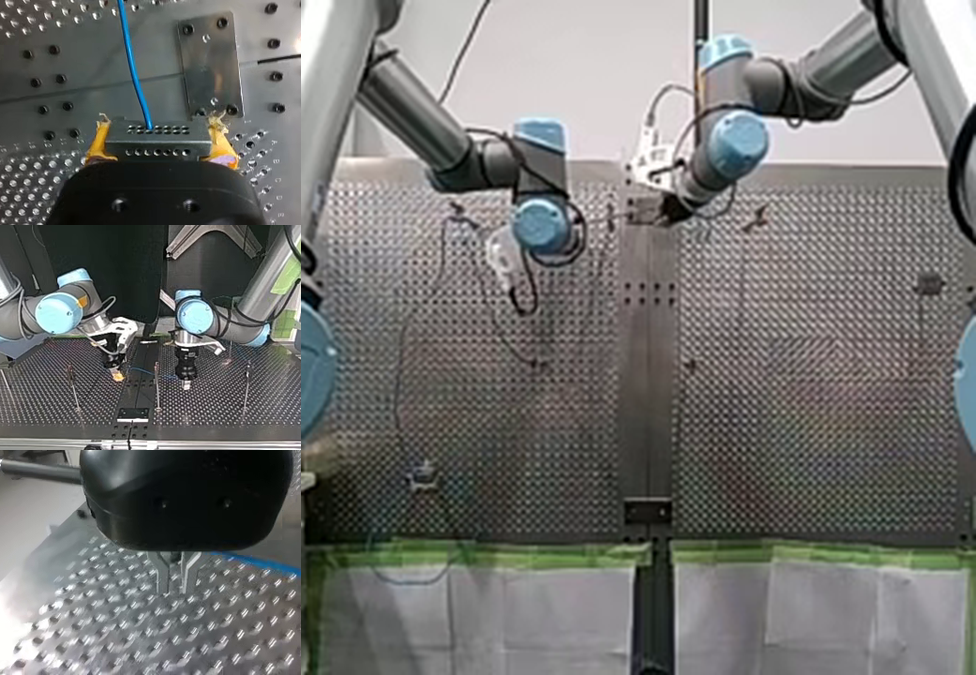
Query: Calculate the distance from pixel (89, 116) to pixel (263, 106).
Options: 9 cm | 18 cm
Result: 18 cm
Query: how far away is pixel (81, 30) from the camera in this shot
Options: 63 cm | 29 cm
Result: 29 cm
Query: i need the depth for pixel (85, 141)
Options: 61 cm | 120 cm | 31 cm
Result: 31 cm
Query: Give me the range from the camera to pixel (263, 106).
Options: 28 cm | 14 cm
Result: 28 cm
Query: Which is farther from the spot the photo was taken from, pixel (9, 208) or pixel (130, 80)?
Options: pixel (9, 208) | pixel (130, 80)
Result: pixel (9, 208)
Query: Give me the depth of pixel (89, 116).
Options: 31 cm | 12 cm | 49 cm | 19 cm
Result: 31 cm
